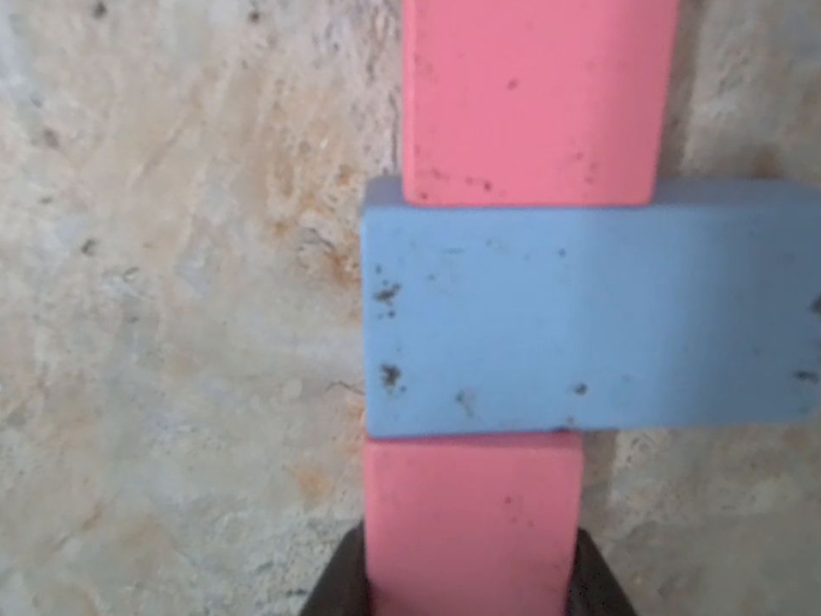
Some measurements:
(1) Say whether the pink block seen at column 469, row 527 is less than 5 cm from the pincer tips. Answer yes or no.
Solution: Yes
